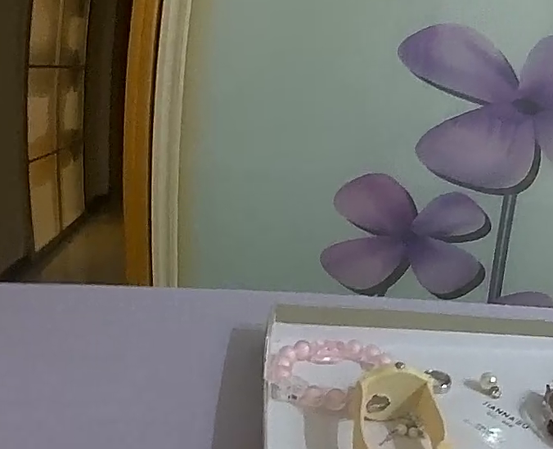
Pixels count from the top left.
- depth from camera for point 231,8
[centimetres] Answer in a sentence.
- From the lens, point 231,8 is about 69.0 cm away.
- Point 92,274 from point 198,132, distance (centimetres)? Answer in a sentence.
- The straight-line distance between point 92,274 and point 198,132 is 199.3 cm.
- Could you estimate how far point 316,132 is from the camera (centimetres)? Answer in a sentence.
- Point 316,132 appears at a camera distance of 74.2 cm.
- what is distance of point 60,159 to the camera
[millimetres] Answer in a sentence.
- The range from the camera to point 60,159 is 2927 mm.
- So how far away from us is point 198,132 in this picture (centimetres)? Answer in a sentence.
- In this image, the depth of point 198,132 is roughly 74.0 cm.
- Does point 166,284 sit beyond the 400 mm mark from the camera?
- Yes
